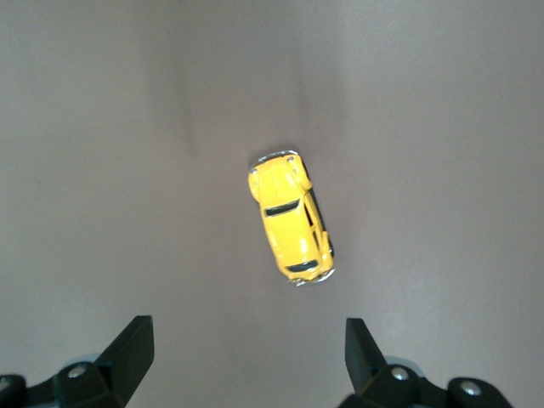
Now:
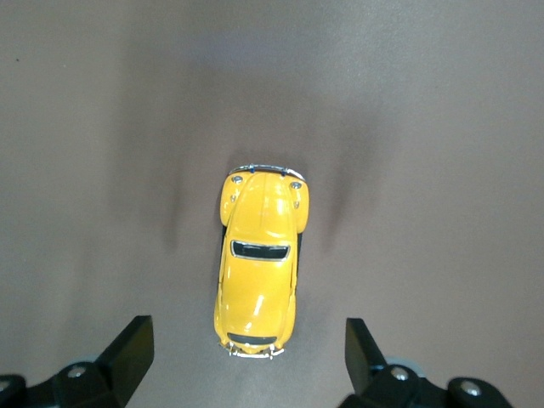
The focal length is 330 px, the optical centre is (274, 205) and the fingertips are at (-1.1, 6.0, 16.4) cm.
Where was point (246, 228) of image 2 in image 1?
[269, 198]
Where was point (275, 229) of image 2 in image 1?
[287, 192]
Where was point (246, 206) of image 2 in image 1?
[264, 185]
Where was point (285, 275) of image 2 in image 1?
[303, 218]
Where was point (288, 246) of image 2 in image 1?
[298, 199]
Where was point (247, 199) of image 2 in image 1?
[263, 180]
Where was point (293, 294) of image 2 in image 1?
[318, 228]
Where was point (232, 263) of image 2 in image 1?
[268, 222]
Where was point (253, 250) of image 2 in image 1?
[278, 209]
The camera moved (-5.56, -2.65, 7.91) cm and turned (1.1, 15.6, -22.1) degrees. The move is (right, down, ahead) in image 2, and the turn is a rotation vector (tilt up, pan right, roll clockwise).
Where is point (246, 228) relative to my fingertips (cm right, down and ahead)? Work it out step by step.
Match in image 1: (269, 198)
Lens distortion: small
Corrected for the turn = (269, 198) rotated by (-1.1, -15.6, 22.1) degrees = (181, 185)
Disparity in x = 181 - 246 = -65 px
Pixels from centre = 181 - 274 = -93 px
Depth = (focal length * move right - pixels from centre * move ahead) / disparity = (330 * (-5.56) - (-93) * 7.91) / (-65) = (-1834.8 - (-735.63)) / (-65) = -1099.17 / (-65) = 16.9 cm
Right of the camera = (x - centre x) * depth / focal length = (246 - 274) * 16.9 / 330 = -1.4 cm
Down from the camera = (y - centre y) * depth / focal length = (228 - 205) * 16.9 / 330 = 1.2 cm
Offset = (right, down, depth) - fingertips = (-1.4, 1.2, 16.9) - (-1.1, 6.0, 16.4) = (-0.3, -4.8, 0.5) cm
If I closed now, would that point be between the fingertips? no
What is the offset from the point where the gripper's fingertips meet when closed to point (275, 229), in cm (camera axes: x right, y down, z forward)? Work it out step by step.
Match in image 1: (287, 192)
Lens distortion: small
Corrected for the turn = (287, 192) rotated by (-1.1, -15.6, 22.1) degrees = (201, 186)
Disparity in x = 201 - 275 = -74 px
Pixels from centre = 201 - 274 = -73 px
Depth = (focal length * move right - pixels from centre * move ahead) / disparity = (330 * (-5.56) - (-73) * 7.91) / (-74) = (-1834.8 - (-577.43)) / (-74) = -1257.37 / (-74) = 17.0 cm
Right of the camera = (x - centre x) * depth / focal length = (275 - 274) * 17.0 / 330 = 0.1 cm
Down from the camera = (y - centre y) * depth / focal length = (229 - 205) * 17.0 / 330 = 1.2 cm
Offset = (right, down, depth) - fingertips = (0.1, 1.2, 17.0) - (-1.1, 6.0, 16.4) = (1.2, -4.8, 0.6) cm
If I closed now, would that point be between the fingertips? no
